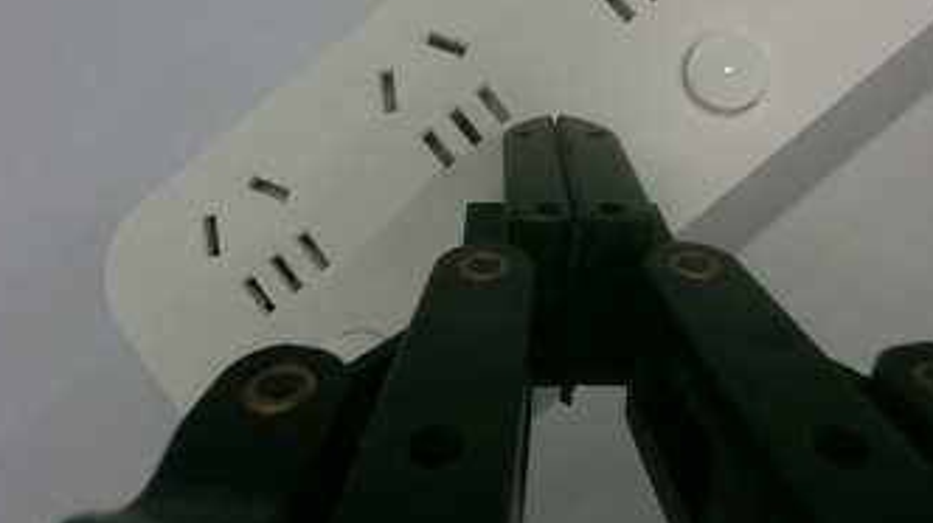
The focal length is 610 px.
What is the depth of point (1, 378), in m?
0.141
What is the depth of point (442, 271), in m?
0.074
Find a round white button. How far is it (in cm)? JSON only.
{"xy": [726, 74], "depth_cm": 10.7}
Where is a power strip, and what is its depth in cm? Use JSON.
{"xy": [338, 116], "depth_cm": 11.2}
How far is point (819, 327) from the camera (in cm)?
13.5
